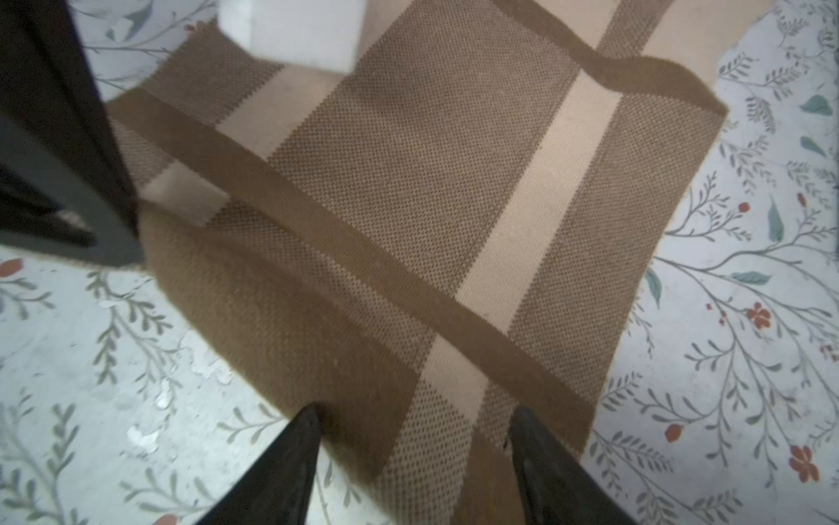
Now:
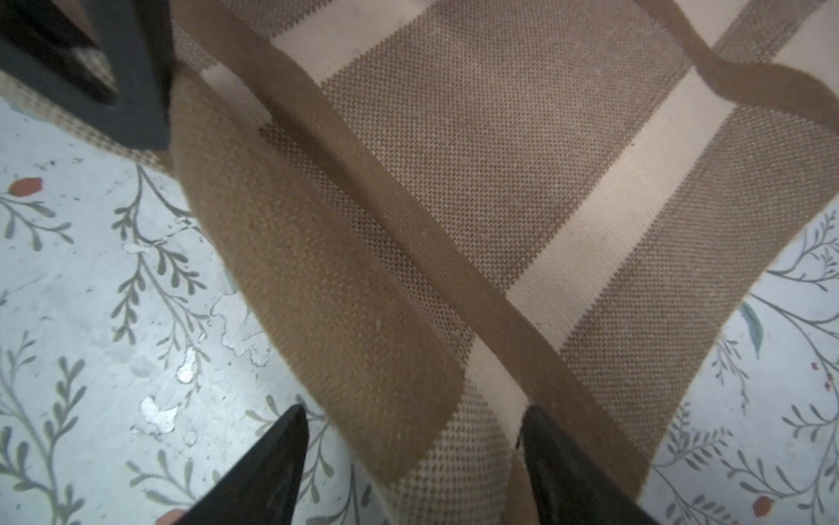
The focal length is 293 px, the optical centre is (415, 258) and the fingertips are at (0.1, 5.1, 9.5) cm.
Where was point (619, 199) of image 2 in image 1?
[537, 196]
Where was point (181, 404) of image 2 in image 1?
[161, 427]
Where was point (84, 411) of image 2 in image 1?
[79, 446]
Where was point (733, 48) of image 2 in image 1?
[612, 46]
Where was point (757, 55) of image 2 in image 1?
[630, 50]
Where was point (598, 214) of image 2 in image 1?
[520, 212]
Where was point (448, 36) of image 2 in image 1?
[370, 93]
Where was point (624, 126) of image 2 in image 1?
[531, 133]
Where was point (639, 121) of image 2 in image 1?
[543, 126]
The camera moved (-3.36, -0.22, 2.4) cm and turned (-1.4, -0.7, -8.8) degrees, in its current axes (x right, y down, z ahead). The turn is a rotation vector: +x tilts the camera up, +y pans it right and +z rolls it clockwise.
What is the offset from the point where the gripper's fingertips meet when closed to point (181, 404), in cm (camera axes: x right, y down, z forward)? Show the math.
Same point in image 1: (161, 427)
Lens distortion: small
With the camera's turn undone = (161, 427) rotated by (1.4, 0.7, 8.8) degrees = (148, 376)
Parallax in x = 148 - 181 = -33 px
Pixels from centre = 148 - 415 = -267 px
Depth = (focal length * move right - pixels from centre * move ahead) / parallax = (293 * (-3.36) - (-267) * 2.4) / (-33) = (-984.48 - (-640.8)) / (-33) = -343.68 / (-33) = 10.4 cm
Right of the camera: about -8.3 cm
Down from the camera: about 4.8 cm
From the fingertips = (right, down, depth) - fingertips = (-8.3, 4.8, 10.4) - (0.1, 5.1, 9.5) = (-8.4, -0.3, 0.9) cm
Between the fingers? no
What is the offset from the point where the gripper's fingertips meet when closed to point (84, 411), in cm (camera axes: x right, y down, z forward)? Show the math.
Same point in image 1: (79, 446)
Lens distortion: small, but non-square pixels can throw off triangulation
Depth: about 10.7 cm
Right of the camera: about -12.1 cm
Down from the camera: about 5.2 cm
From the fingertips = (right, down, depth) - fingertips = (-12.1, 5.2, 10.7) - (0.1, 5.1, 9.5) = (-12.2, 0.1, 1.2) cm
Between the fingers? no
